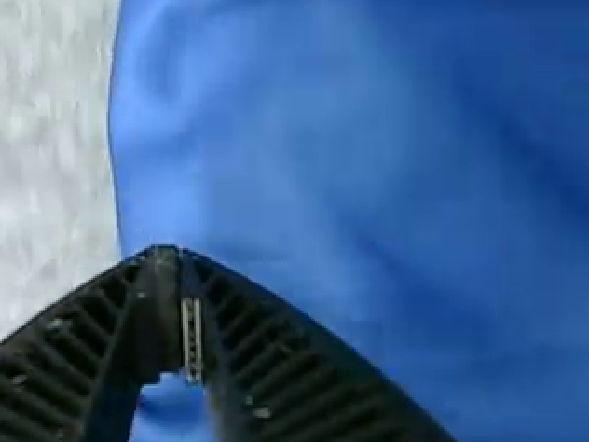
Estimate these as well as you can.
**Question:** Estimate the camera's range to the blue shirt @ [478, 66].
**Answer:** approx. 15.2 cm

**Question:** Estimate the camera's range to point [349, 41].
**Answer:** approx. 14.7 cm

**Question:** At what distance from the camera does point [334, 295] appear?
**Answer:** approx. 16.6 cm

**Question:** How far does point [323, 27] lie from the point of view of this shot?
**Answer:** approx. 14.6 cm

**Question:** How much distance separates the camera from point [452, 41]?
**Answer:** approx. 15.0 cm

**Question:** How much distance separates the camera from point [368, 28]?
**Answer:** approx. 14.7 cm

